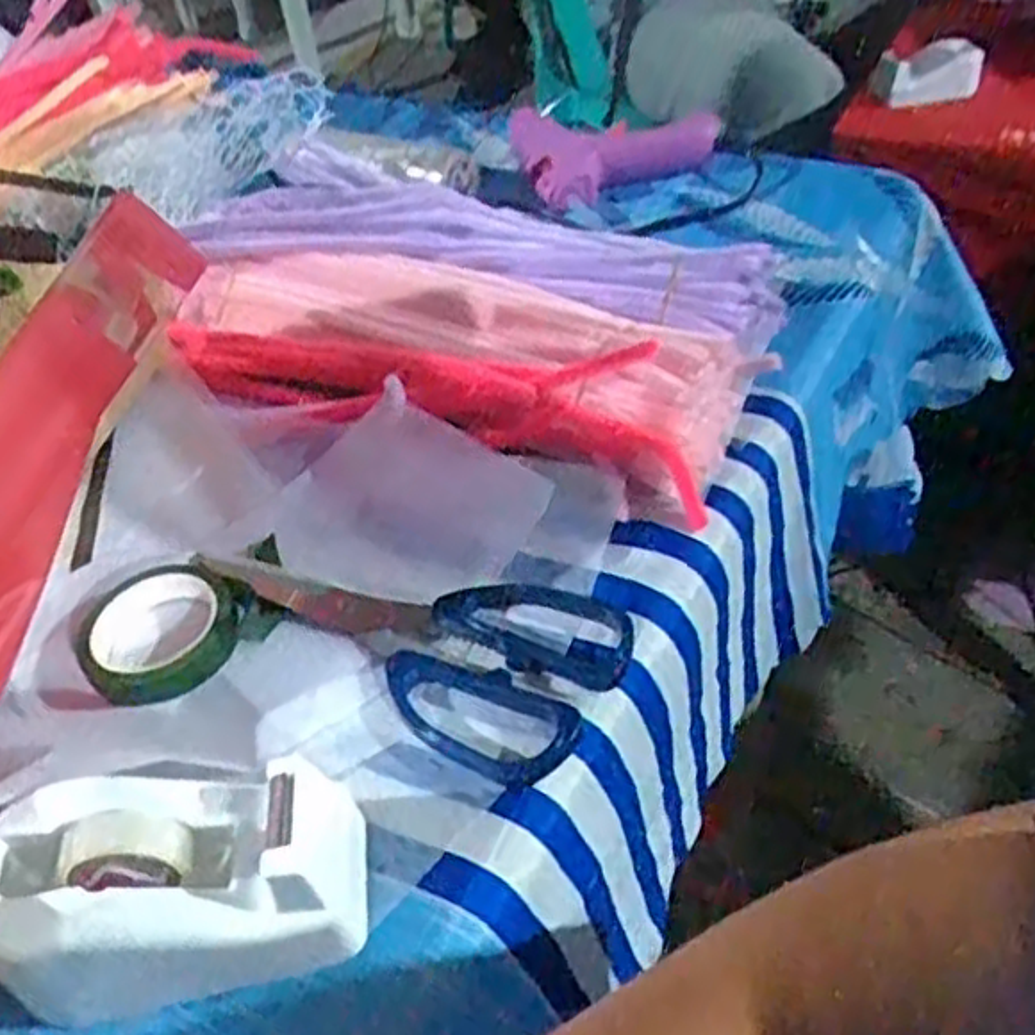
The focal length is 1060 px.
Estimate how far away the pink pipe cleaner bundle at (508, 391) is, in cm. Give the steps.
Edge pixels: (193, 285), (728, 437)
Physical size ≈ 24.9 cm
Size in the image = √((728 − 193)² + (437 − 285)²) = 556 px
Distance from the camera = focal length × physical size / size in the image = 1060 × 24.9 / 556 = 47.5 cm
